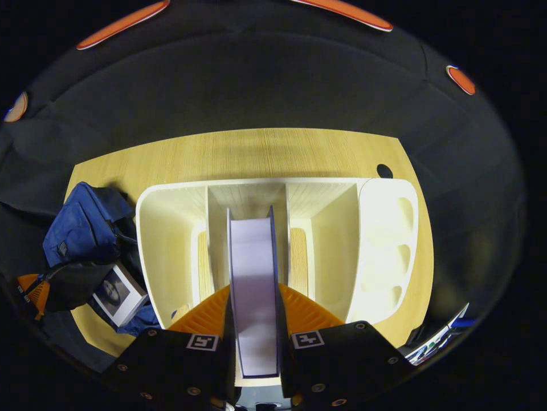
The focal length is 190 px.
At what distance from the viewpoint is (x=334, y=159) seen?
0.418 metres

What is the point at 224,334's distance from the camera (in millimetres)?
70

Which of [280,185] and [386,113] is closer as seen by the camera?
[280,185]

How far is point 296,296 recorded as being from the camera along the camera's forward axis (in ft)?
0.384

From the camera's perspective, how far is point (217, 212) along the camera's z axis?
0.664 ft

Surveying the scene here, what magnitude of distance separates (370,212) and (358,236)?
33mm

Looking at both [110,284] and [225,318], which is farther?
[110,284]

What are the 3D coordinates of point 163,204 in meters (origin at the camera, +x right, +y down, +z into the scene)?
(-0.132, -0.003, 0.194)

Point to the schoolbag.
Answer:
(78, 228)

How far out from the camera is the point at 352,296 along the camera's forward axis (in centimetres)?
18.0

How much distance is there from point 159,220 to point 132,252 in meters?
0.162

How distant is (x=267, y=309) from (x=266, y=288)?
0.016 meters

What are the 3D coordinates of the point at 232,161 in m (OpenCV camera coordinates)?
(-0.087, -0.109, 0.386)

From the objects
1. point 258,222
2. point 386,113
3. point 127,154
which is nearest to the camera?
point 258,222

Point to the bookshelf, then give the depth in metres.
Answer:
[167,240], 0.233 metres

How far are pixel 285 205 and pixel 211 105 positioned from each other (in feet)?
0.823

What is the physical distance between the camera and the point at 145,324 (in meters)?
0.219

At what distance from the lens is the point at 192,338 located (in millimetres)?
56

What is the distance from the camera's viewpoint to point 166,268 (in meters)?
0.220

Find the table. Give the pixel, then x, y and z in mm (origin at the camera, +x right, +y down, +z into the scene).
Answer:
[253, 154], at (-42, -130, 397)
